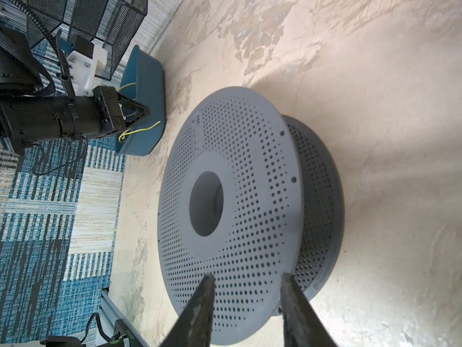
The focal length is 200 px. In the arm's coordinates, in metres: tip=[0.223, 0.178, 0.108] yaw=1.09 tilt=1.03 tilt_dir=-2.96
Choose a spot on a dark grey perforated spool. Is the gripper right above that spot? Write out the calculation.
Dark grey perforated spool: pixel (322, 232)
Spot straight below the gripper: (330, 266)
Gap right in the image ≈ -0.004 m
Gap up in the image ≈ 0.024 m
Image right, in the arm's axes = (cos(yaw), sin(yaw)) = (cos(1.09), sin(1.09)) = (0.462, 0.887)
Image up, in the arm's axes = (-sin(yaw), cos(yaw)) = (-0.887, 0.462)
Move = gap right × image right + gap up × image up = -0.004 × (0.462, 0.887) + 0.024 × (-0.887, 0.462) = (-0.023, 0.008) m
Target = tip + move = (0.223, 0.178) + (-0.023, 0.008) = (0.200, 0.186) m
Length of the move = √((-0.023)² + 0.008²) = 0.024 m
Lined up (within 0.02 m)? 0.024 ≥ 0.02, so no
